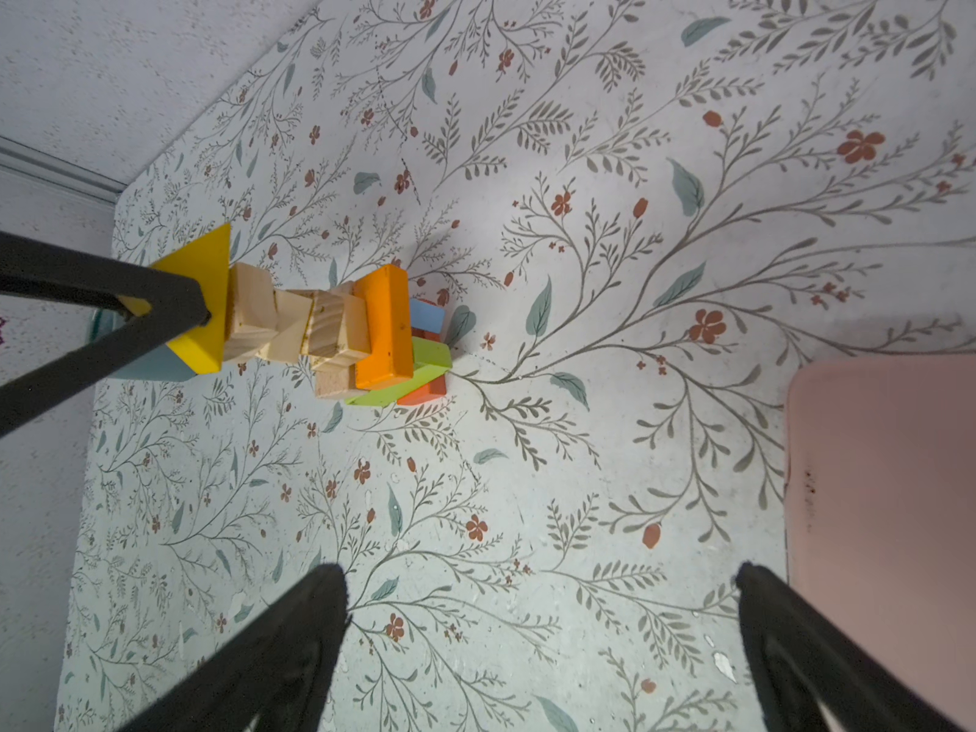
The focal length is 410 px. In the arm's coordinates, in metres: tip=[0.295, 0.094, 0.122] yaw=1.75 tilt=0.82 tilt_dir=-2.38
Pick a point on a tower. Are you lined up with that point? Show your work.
Tower: at (368, 336)
Going straight down, the gripper lands at: (661, 513)
Offset right in the picture ≈ -0.130 m
Offset up in the picture ≈ 0.083 m
Picture right, in the arm's axes = (cos(yaw), sin(yaw)) = (cos(1.75), sin(1.75)) = (-0.178, 0.984)
Picture up, in the arm's axes = (-sin(yaw), cos(yaw)) = (-0.984, -0.178)
Move = offset right × picture right + offset up × picture up = -0.130 × (-0.178, 0.984) + 0.083 × (-0.984, -0.178) = (-0.059, -0.143) m
New position = tip + move = (0.295, 0.094) + (-0.059, -0.143) = (0.236, -0.049) m
Distance to move = √((-0.059)² + (-0.143)²) = 0.155 m
Lined up (within 0.02 m)? 0.155 ≥ 0.02, so no
